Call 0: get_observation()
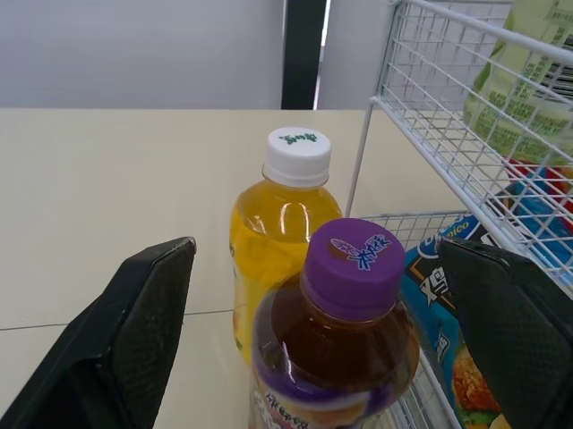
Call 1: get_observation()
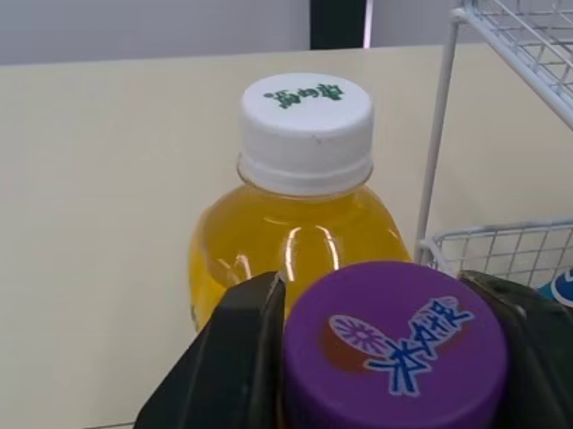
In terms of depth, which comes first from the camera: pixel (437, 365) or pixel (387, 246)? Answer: Pixel (437, 365) is closer to the camera.
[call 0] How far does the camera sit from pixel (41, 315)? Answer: 25.4 cm or so.
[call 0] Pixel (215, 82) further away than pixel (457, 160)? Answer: yes
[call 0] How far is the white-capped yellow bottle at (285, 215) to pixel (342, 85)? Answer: My estimate is 63.6 cm.
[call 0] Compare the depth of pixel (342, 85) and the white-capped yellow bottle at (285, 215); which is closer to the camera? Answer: The white-capped yellow bottle at (285, 215), I think.
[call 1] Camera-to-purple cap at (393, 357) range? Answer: 6.8 cm or so.
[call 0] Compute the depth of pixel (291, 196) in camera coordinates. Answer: Roughly 15.9 cm from the viewpoint.
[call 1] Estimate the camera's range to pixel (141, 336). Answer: It's about 27.1 cm away.
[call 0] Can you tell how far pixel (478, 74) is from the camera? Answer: I'd say 16.9 cm.
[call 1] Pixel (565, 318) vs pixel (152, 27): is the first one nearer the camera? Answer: yes
